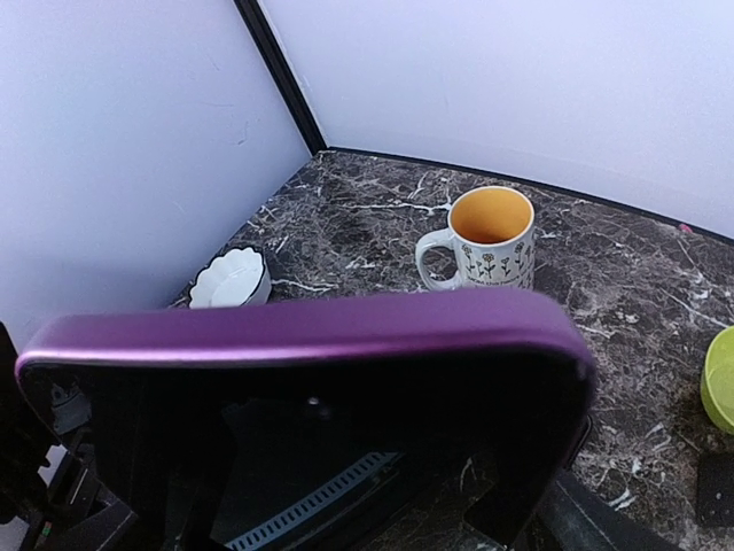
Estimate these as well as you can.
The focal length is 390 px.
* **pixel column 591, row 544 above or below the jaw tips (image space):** below
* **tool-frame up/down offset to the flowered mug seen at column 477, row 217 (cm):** down by 3.2
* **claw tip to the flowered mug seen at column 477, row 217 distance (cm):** 36.2
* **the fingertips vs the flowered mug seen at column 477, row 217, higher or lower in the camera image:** lower
